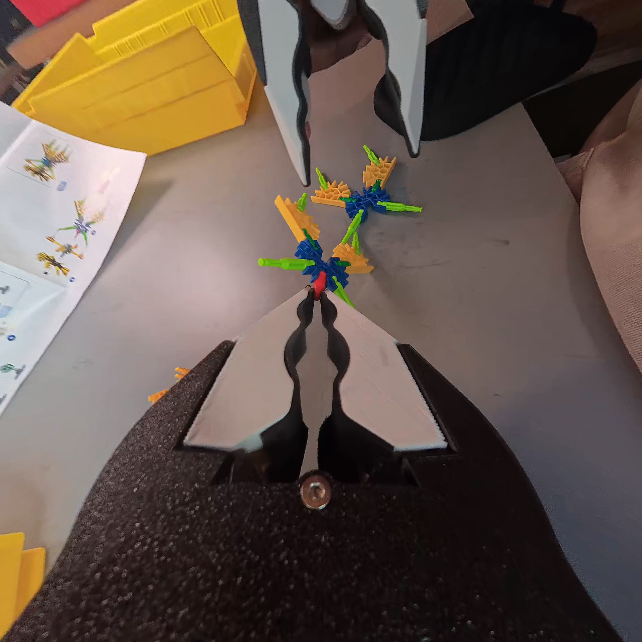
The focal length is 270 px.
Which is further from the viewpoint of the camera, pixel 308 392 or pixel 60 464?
pixel 60 464

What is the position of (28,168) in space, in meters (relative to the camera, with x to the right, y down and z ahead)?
(-0.347, -0.181, 0.319)

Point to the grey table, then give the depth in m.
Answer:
(486, 312), 0.171 m

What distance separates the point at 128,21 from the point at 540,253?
64.1cm

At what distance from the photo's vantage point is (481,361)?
0.160m

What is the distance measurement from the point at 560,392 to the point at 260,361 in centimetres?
15.9

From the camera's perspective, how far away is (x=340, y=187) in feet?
0.822

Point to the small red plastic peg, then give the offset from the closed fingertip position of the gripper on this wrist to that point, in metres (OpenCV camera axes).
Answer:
(319, 282), offset (-0.001, -0.007, -0.004)

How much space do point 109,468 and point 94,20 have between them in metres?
0.764

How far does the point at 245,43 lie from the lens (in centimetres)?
34.8

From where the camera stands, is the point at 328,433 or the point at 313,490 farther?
the point at 328,433

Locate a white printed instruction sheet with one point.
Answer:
(52,243)

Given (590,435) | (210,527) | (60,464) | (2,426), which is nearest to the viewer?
(210,527)

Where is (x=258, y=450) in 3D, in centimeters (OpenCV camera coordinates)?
(-1.5, 3.1, 6.5)

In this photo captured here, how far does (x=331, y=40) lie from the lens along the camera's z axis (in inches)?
8.09

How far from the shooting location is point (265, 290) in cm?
23.3

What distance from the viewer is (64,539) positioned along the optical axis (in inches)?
7.48

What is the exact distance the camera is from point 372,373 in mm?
84

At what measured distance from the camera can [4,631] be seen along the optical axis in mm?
145

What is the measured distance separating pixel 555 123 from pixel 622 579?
1.185 feet
